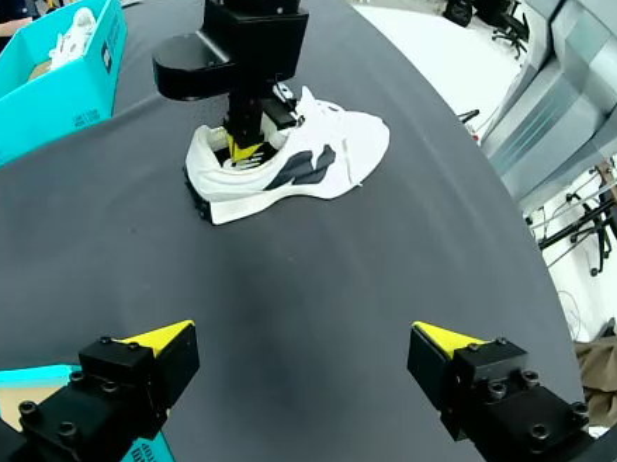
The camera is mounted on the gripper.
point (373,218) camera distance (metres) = 0.403
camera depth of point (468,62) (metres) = 2.178
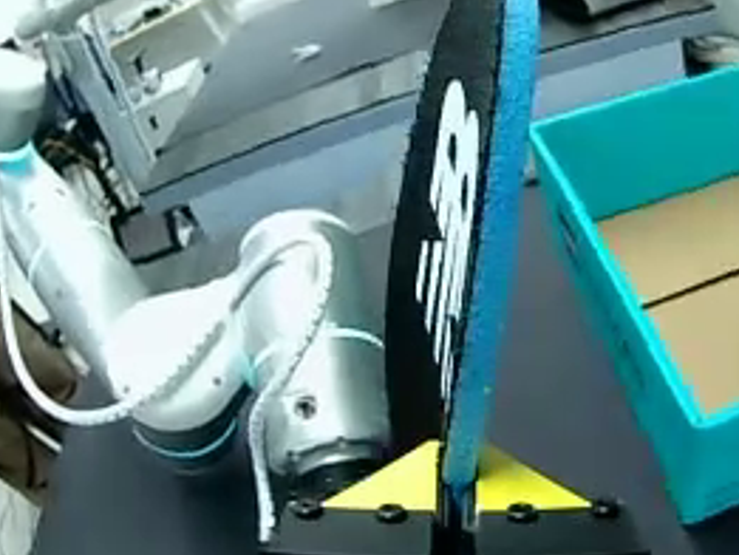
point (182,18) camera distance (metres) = 3.854
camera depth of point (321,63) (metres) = 1.436
